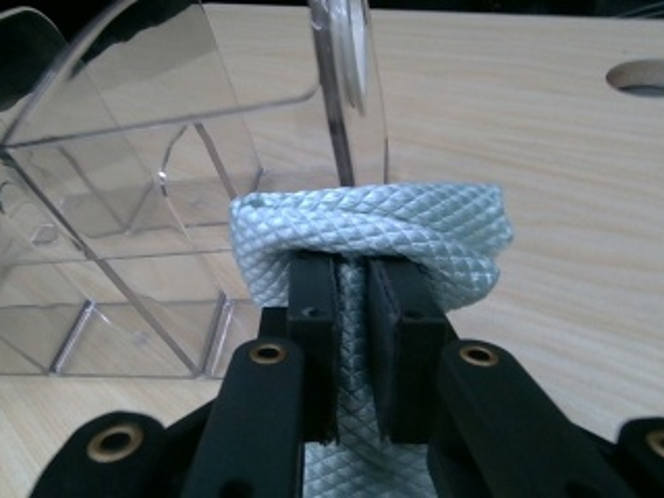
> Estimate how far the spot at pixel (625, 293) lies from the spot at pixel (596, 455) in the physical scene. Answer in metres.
Around 0.165 metres.
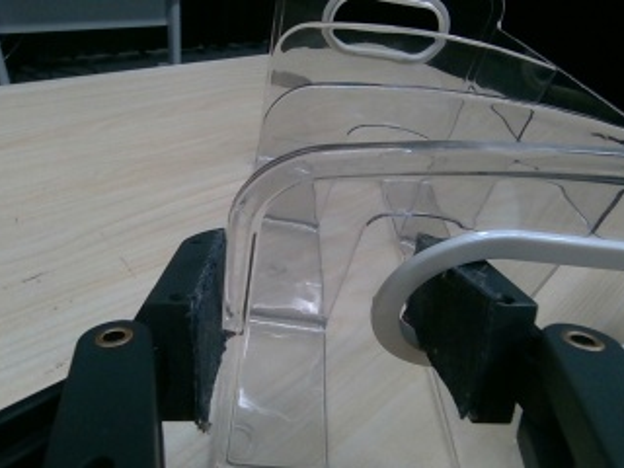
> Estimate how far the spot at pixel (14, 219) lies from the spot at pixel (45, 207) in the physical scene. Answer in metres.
Around 0.019 metres.
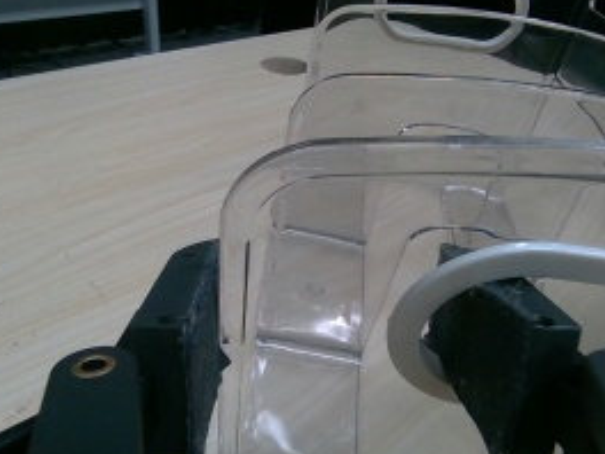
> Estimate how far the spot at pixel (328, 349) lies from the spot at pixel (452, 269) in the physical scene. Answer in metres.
Around 0.143 metres.
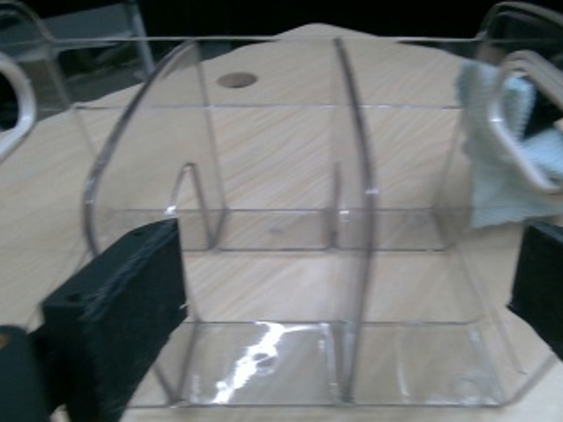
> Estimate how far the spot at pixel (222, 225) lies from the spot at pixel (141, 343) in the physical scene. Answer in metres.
Around 0.206 metres.
